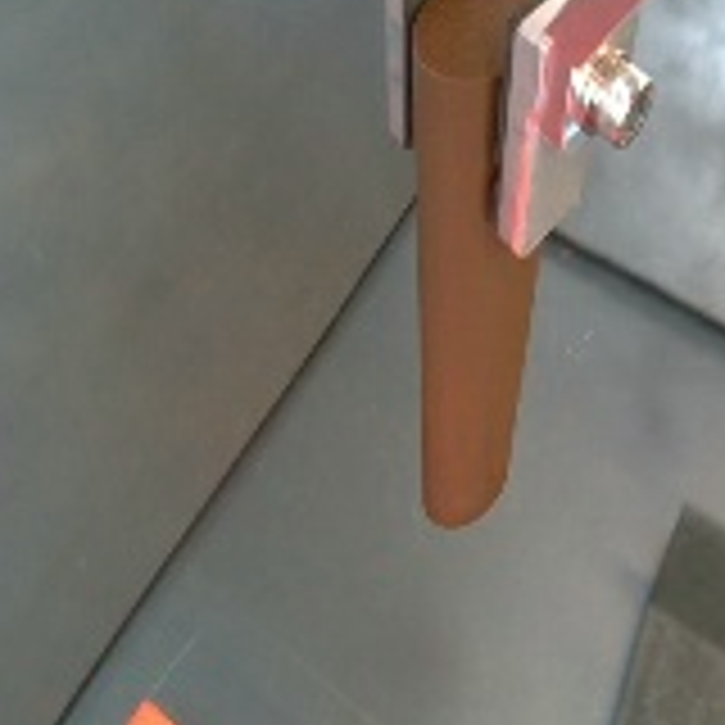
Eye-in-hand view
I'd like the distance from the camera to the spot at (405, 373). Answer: 40.8 cm
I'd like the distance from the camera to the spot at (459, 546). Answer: 36.0 cm
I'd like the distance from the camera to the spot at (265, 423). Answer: 39.5 cm
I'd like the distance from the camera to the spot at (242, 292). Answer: 38.2 cm
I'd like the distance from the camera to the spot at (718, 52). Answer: 39.7 cm
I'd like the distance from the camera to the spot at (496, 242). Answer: 15.4 cm
